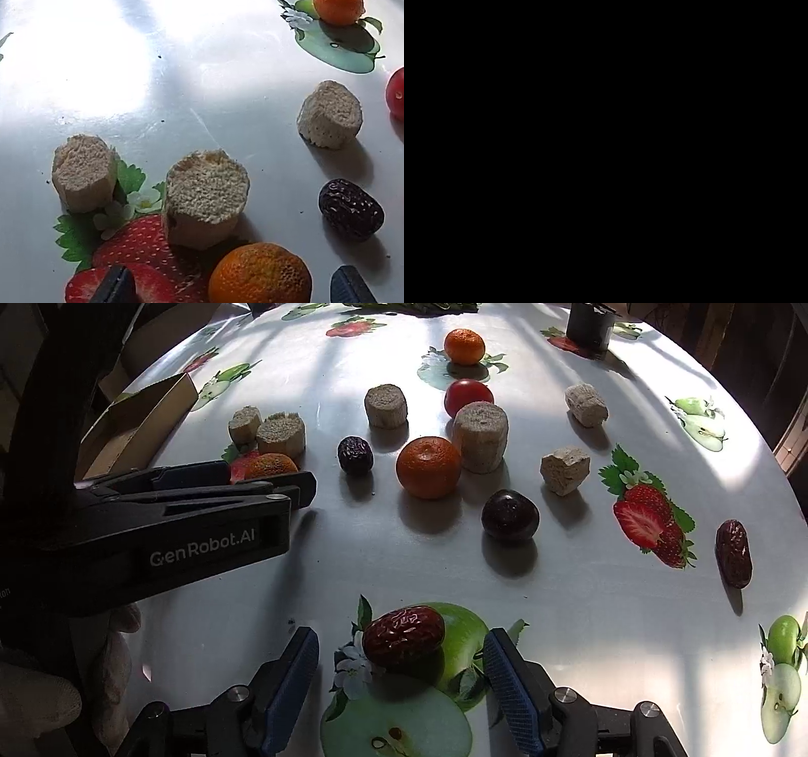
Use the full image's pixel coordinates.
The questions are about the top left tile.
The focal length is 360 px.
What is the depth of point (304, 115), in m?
0.155
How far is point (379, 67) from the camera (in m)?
0.200
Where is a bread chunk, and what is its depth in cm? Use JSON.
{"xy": [208, 199], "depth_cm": 11.8}
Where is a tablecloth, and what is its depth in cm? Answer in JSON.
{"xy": [177, 63], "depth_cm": 18.7}
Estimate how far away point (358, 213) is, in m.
0.124
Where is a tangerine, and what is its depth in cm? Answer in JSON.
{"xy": [260, 289], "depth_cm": 9.8}
